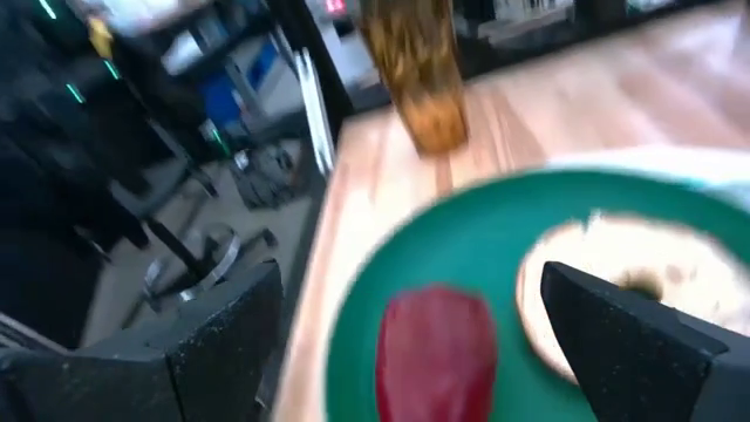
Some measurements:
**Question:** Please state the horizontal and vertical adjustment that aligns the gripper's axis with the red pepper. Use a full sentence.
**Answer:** Before approaching the red pepper, the arm must first move 1 inch to the right and 3 inches down.

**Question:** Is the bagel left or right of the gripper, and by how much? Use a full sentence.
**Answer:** The left/right displacement of the bagel relative to the tool tip is 5 inches to the right.

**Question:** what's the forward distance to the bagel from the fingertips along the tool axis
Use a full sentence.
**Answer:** For the fingertips to be even with the bagel, the arm must advance 4 inches.

